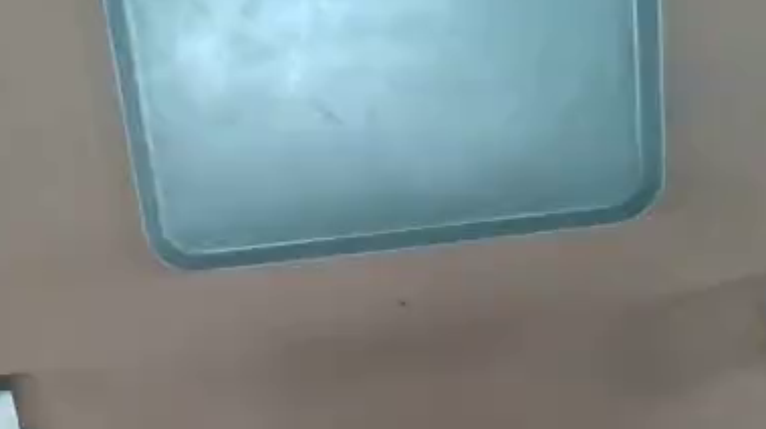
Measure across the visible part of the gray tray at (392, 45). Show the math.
Physical size ≈ 35.4 cm
Opposite edges: (120, 87), (657, 10)
Size in the image = √((657 - 120)² + (87 - 10)²) = 542 px
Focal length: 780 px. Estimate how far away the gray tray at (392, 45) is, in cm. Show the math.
Distance from the camera = focal length · physical size / size in the image = 780 · 35.4 / 542 = 50.9 cm
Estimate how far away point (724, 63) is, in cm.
50.1
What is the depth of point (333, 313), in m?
0.556
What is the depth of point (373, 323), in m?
0.556
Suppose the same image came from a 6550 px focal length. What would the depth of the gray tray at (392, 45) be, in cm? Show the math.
Distance from the camera = focal length · physical size / size in the image = 6550 · 35.4 / 542 = 427.8 cm
